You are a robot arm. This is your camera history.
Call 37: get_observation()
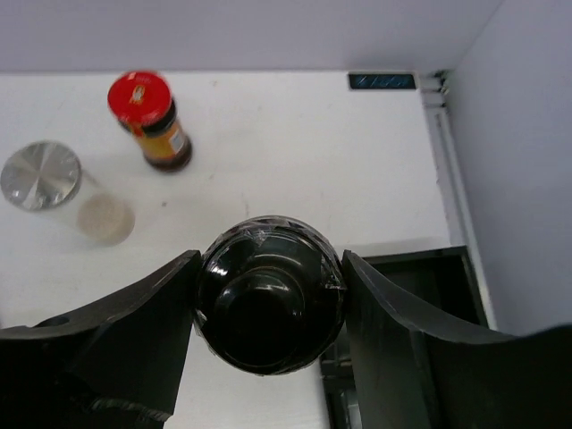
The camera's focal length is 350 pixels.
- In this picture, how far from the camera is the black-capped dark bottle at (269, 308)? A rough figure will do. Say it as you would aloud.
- eleven centimetres
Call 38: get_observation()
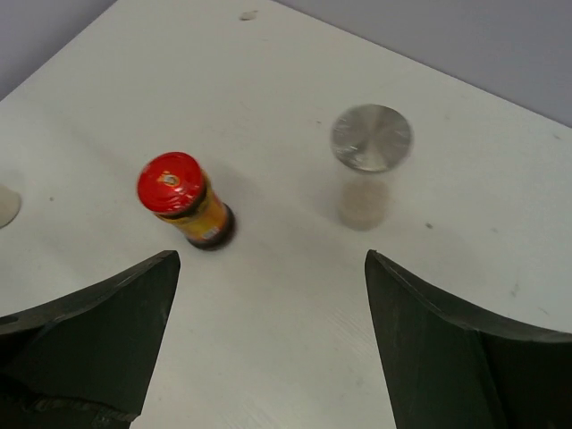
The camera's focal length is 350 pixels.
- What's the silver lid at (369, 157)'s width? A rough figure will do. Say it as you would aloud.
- seven centimetres
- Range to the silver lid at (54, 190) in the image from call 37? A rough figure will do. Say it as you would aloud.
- thirty-two centimetres
